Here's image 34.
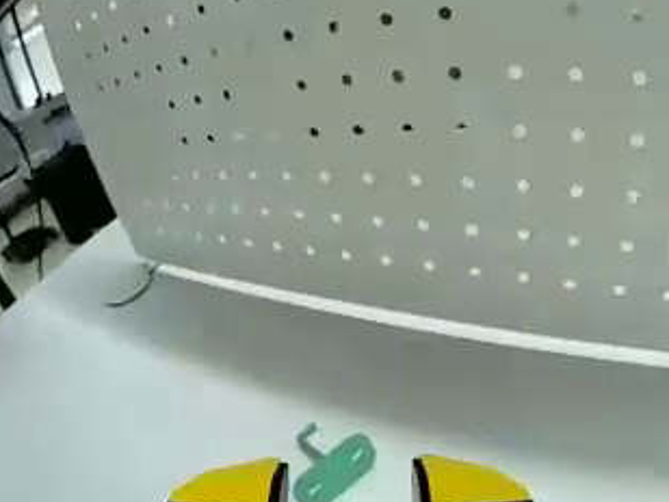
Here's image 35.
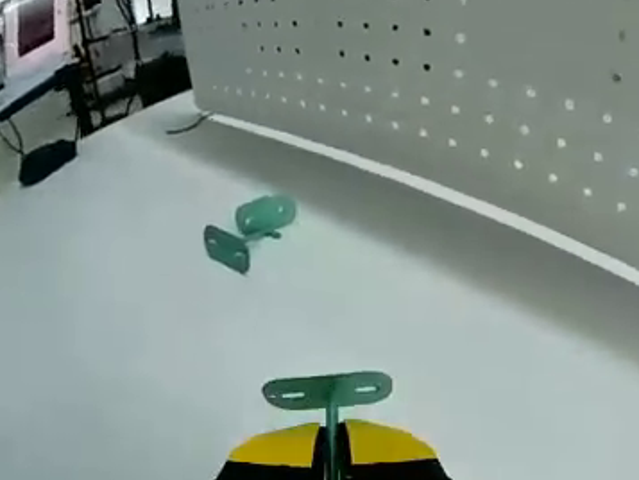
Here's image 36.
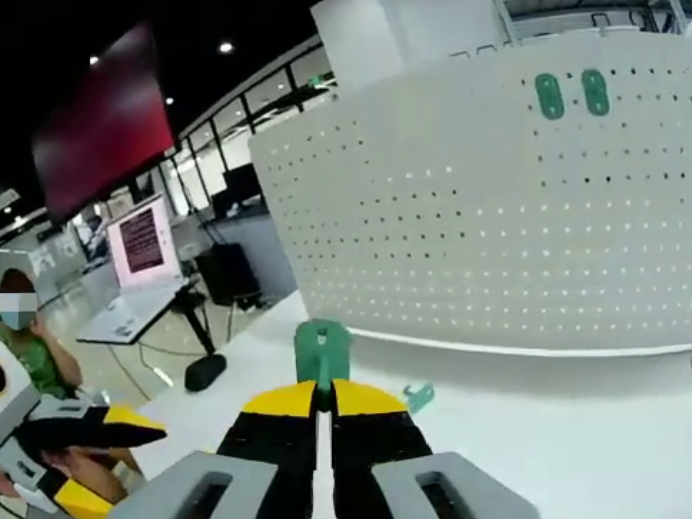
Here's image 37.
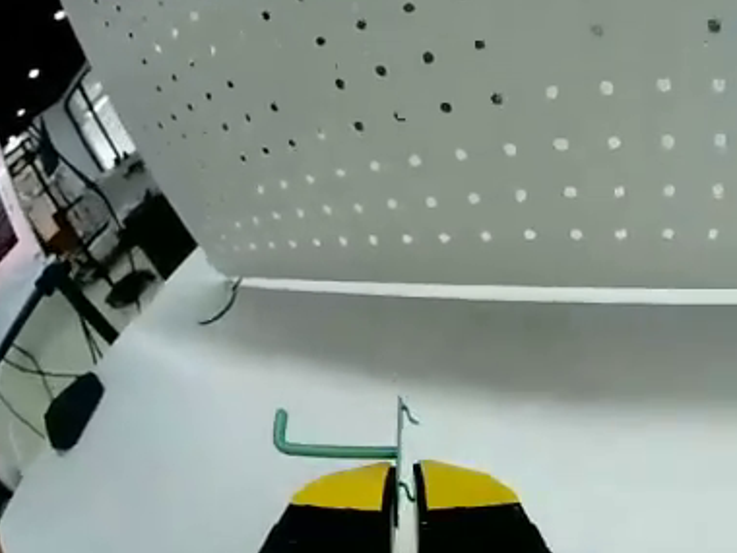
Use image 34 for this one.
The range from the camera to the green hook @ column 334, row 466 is 0.190m.
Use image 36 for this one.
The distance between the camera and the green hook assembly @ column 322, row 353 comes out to 0.132m.
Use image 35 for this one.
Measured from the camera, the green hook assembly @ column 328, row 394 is 0.122m away.
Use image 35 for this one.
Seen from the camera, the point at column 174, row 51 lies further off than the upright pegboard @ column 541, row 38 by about 2.171m.
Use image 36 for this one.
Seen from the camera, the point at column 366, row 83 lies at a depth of 2.362m.
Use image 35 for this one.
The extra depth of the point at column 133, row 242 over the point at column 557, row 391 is 0.126m.
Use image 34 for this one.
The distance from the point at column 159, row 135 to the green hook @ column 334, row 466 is 0.237m.
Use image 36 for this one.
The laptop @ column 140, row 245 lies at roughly 0.716m from the camera.
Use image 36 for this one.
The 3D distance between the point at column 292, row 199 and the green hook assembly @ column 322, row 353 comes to 0.373m.
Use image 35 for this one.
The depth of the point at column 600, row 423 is 0.131m.
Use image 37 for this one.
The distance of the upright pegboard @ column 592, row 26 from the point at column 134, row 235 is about 2.724m.
